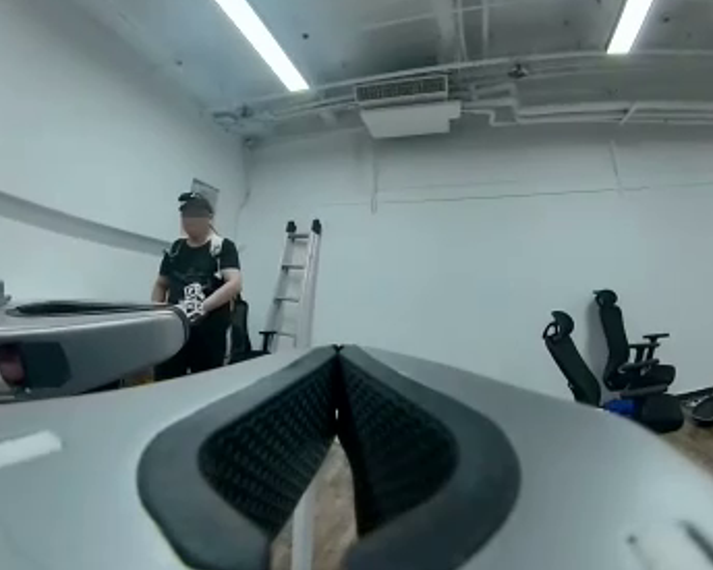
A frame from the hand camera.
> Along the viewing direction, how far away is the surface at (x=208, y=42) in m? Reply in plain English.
Roughly 2.05 m from the viewpoint.
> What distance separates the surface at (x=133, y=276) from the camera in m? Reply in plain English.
2.33 m from the camera.
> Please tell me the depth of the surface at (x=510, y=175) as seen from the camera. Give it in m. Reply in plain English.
I'd say 2.67 m.
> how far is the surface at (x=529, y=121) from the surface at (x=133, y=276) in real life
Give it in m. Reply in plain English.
About 3.65 m, straight-line.
